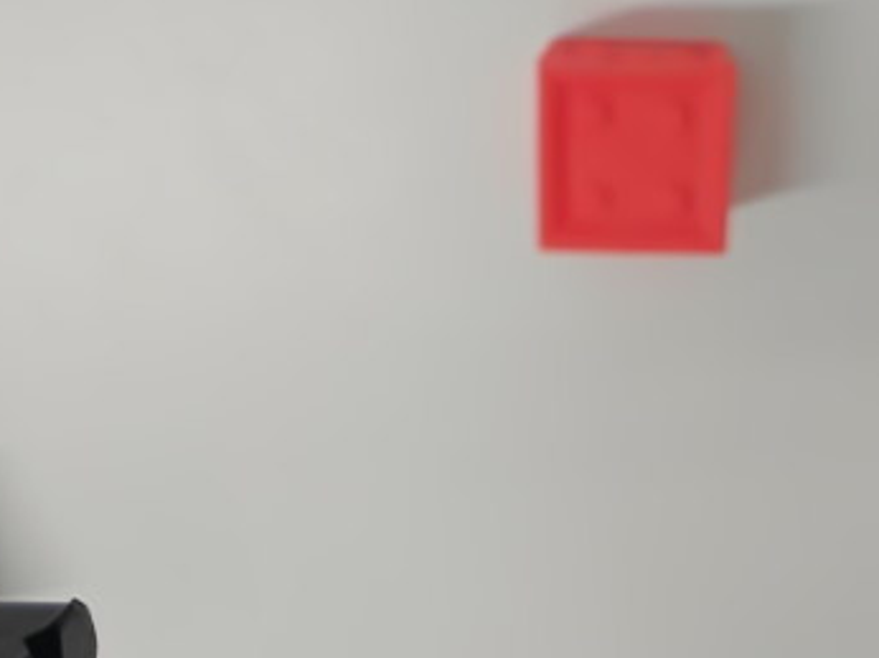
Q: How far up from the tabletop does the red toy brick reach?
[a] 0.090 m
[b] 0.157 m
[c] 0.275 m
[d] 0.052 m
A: d
